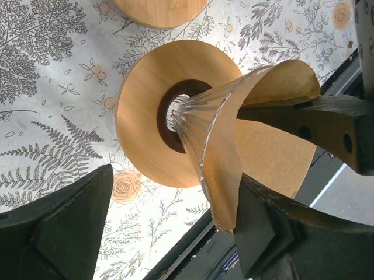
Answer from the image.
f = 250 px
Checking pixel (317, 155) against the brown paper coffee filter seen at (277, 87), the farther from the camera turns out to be pixel (317, 155).
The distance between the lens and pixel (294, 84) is 149 millimetres.
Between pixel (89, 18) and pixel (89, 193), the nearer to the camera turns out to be pixel (89, 193).
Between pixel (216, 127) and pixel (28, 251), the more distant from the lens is pixel (216, 127).
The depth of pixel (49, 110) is 241 millimetres.
